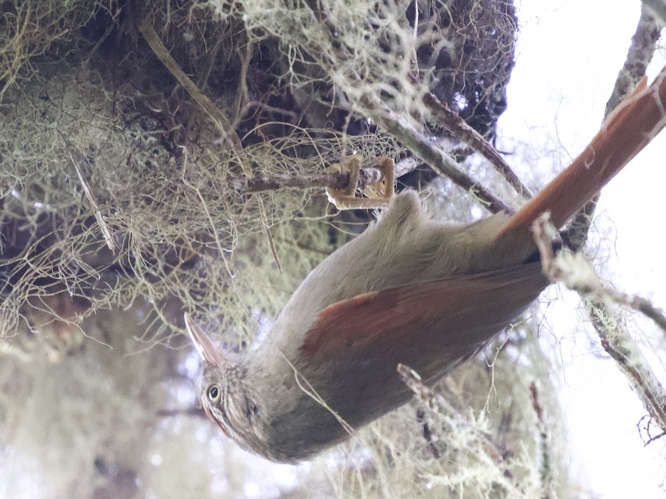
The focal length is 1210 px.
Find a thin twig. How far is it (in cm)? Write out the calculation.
Position in the image: (210, 113)
Opposite edges: (145, 16), (280, 269)
Size in the image = √((280 - 145)² + (269 - 16)²) = 287 px
Actual size ≈ 8.3 cm
Distance from the camera = focal length · actual size / size in the image = 1210 · 8.3 / 287 = 35.0 cm
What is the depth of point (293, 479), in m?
0.46
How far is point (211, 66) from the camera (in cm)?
36.4
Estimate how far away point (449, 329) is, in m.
0.35
